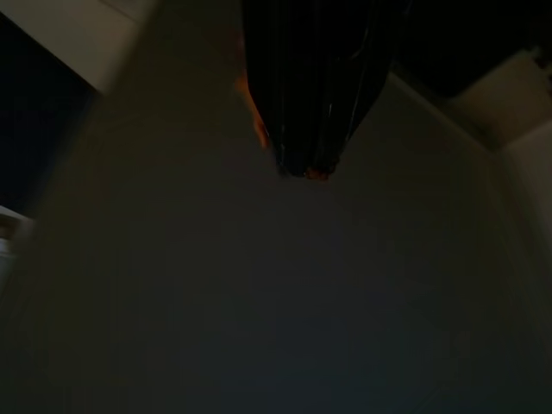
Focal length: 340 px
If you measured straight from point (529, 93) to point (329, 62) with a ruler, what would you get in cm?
The direct distance between point (529, 93) and point (329, 62) works out to 107.3 cm.

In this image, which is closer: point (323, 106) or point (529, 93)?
Of point (323, 106) and point (529, 93), the one in front from the camera's view is point (323, 106).

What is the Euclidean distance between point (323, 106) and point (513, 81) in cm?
Point (323, 106) and point (513, 81) are 106.3 cm apart.

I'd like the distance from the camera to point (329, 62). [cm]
The depth of point (329, 62) is 6.6 cm.

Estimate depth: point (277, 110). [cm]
The image puts point (277, 110) at a depth of 8.1 cm.

